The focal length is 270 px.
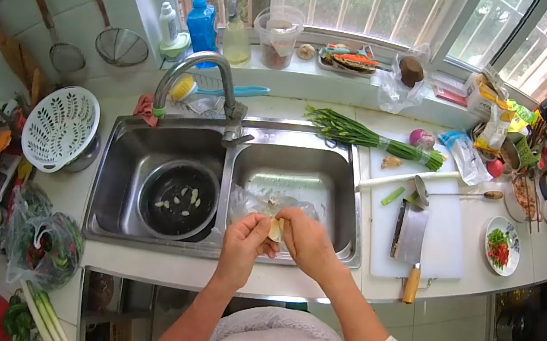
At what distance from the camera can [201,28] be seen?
61.2 cm

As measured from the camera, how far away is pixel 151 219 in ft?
2.69

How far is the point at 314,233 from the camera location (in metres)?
0.36

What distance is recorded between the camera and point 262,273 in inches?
22.93

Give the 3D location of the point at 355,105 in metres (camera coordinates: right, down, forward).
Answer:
(0.266, -0.217, 0.825)

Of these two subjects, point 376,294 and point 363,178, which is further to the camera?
point 363,178

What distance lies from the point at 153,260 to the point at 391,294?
0.61 meters

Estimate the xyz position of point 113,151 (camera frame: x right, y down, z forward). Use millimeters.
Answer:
(-525, -77, 764)

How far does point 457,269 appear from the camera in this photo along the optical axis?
0.60m

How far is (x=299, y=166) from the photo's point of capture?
2.798 feet

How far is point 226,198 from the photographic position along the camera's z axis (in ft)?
2.29

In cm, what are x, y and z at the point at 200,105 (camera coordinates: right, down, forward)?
(-17.8, -16.2, 62.5)

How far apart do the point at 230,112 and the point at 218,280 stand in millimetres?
436

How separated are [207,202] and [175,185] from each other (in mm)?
132

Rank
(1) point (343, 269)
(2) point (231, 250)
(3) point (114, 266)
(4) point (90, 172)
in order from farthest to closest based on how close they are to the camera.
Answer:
1. (4) point (90, 172)
2. (3) point (114, 266)
3. (1) point (343, 269)
4. (2) point (231, 250)

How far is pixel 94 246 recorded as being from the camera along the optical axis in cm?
58.2

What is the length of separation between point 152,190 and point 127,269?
32.4 centimetres

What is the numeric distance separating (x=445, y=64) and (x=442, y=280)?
0.71 m

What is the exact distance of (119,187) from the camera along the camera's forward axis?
0.81m

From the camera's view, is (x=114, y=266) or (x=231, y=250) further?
(x=114, y=266)

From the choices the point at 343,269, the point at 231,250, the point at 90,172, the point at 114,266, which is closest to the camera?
the point at 231,250

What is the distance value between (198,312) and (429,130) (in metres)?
0.91

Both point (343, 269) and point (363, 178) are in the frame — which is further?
point (363, 178)
